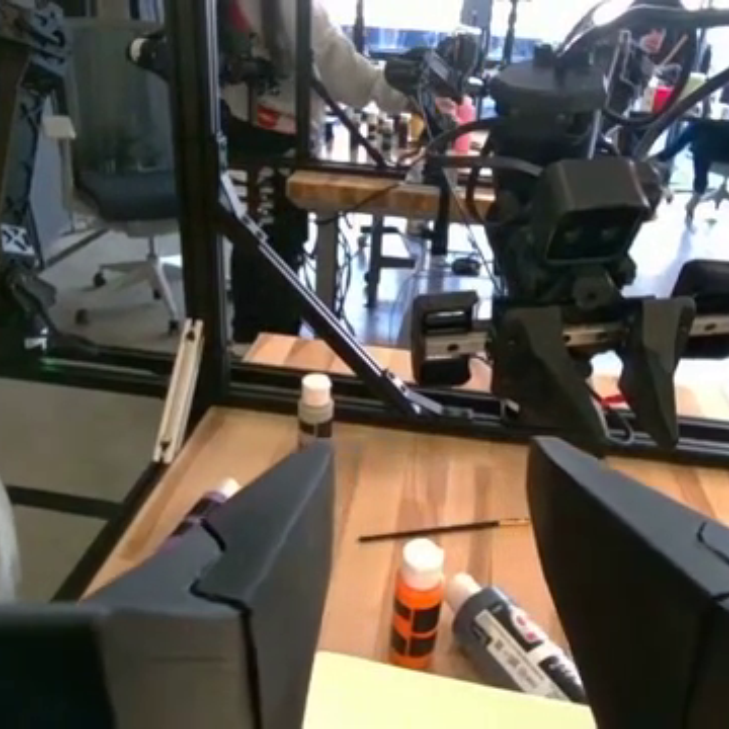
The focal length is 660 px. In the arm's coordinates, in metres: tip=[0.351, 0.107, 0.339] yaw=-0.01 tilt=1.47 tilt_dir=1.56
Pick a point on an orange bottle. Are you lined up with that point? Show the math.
Orange bottle: at (420, 580)
Going straight down, the gripper lands: below the image
Gap right in the image ≈ 0.017 m
Gap up in the image ≈ 0.235 m
Image right, in the arm's axes = (cos(yaw), sin(yaw)) = (cos(-0.01), sin(-0.01)) = (1.000, -0.010)
Image up, in the arm's axes = (-sin(yaw), cos(yaw)) = (0.010, 1.000)
Move = gap right × image right + gap up × image up = 0.017 × (1.000, -0.010) + 0.235 × (0.010, 1.000) = (0.019, 0.235) m
Goal = tip + move = (0.351, 0.107) + (0.019, 0.235) = (0.370, 0.342) m
Distance to move = √(0.019² + 0.235²) = 0.236 m
Lined up (within 0.02 m)? 0.236 ≥ 0.02, so no
